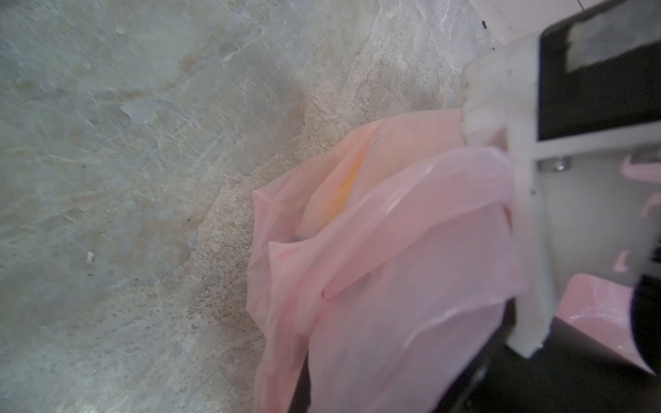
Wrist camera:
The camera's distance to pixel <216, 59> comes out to 16cm.
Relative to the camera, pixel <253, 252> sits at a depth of 15cm.
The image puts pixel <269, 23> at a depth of 18cm.
